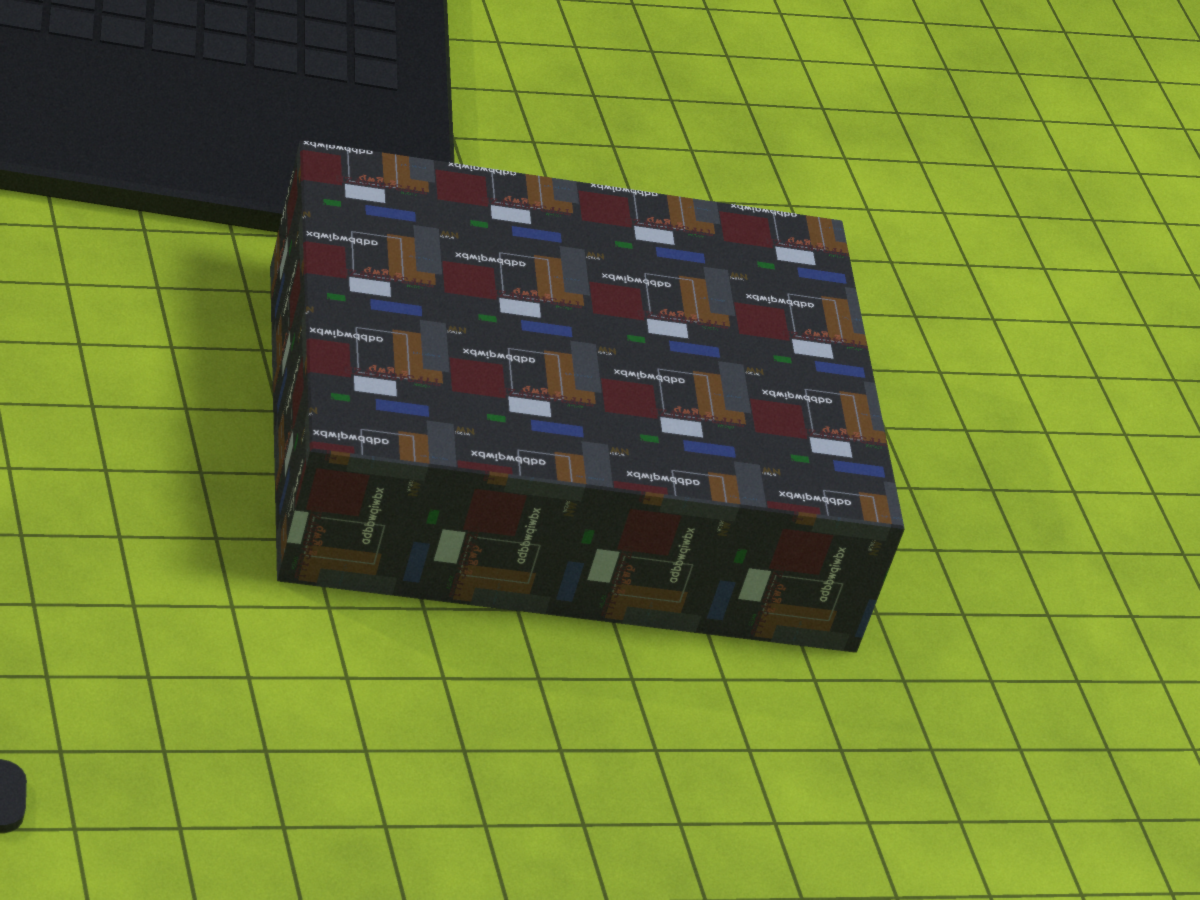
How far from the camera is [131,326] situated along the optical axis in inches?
52.47

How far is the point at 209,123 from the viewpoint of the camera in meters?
1.411

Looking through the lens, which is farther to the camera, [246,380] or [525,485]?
[246,380]

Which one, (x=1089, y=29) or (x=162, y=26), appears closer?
(x=162, y=26)

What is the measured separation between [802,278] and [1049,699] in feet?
0.557

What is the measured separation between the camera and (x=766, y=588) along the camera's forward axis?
127.1 centimetres

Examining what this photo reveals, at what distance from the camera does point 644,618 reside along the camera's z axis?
1276 millimetres

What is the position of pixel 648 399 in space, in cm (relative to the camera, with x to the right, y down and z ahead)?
(1.6, -1.6, 127.7)

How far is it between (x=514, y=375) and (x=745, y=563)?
3.80 inches

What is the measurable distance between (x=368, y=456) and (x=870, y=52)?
0.429 metres

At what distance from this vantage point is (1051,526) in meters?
1.371

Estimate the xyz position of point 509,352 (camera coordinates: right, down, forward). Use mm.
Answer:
(-30, -32, 1278)

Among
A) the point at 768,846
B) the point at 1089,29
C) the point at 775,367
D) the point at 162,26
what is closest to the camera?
the point at 768,846

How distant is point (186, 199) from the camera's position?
137.8 cm

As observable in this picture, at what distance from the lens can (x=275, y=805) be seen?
46.39 inches

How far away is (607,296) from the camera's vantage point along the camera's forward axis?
1313mm

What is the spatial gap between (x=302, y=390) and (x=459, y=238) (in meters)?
0.097

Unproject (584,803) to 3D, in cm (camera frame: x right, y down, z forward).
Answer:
(-0.5, 11.0, 121.1)

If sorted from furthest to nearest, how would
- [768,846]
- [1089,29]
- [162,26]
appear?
[1089,29]
[162,26]
[768,846]

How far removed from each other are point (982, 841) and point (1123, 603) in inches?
5.58

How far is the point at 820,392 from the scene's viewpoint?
51.23 inches

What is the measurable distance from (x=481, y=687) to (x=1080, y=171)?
16.71 inches

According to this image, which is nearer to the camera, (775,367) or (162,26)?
(775,367)
